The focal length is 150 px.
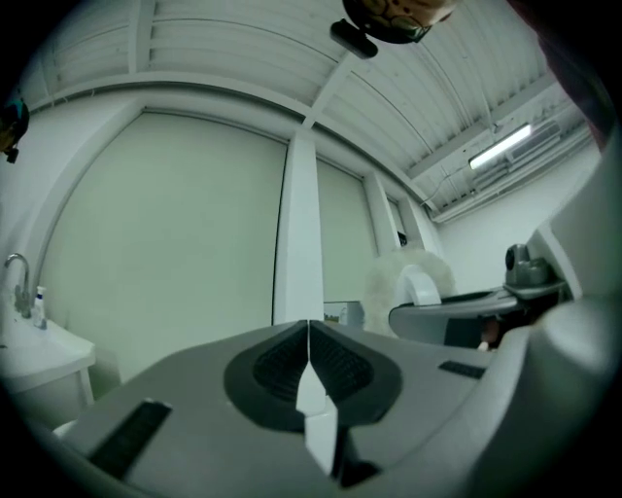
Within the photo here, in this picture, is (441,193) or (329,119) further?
(441,193)

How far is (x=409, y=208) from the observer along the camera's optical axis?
189.2 centimetres

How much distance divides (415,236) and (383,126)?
1463 millimetres

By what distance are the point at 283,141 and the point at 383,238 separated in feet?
4.308

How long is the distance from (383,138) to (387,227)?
1.124 m

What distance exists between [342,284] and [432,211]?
3.144 metres

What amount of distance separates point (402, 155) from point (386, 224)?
1.305 metres

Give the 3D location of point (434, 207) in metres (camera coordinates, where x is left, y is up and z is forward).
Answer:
(-2.587, 0.827, 2.480)

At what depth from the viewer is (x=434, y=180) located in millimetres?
1941

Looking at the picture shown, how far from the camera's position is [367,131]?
131.5 centimetres

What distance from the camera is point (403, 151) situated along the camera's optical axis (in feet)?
5.269

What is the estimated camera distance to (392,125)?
1306mm

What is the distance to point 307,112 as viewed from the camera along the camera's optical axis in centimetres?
103.1

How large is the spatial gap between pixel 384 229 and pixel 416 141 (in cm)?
142.9

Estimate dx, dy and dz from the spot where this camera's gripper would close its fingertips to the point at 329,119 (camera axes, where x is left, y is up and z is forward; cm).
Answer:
(-16.7, 125.5, 100.1)

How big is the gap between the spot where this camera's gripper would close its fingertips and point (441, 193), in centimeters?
345.5

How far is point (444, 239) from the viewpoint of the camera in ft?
8.288

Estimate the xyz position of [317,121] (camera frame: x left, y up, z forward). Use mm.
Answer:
(-56, 1185, 1126)

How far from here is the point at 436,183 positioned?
1.995 metres

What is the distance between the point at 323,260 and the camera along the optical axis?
922 millimetres

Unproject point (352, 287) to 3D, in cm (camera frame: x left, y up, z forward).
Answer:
(-29.7, -29.3, 101.9)
